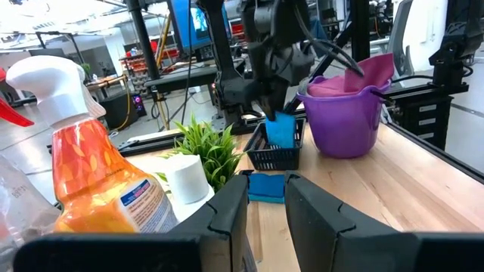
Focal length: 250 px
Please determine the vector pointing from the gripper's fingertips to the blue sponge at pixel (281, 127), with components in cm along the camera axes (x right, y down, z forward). (6.6, -4.2, 39.0)
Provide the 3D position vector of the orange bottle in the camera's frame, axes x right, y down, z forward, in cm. (-9.9, 4.3, 18.1)
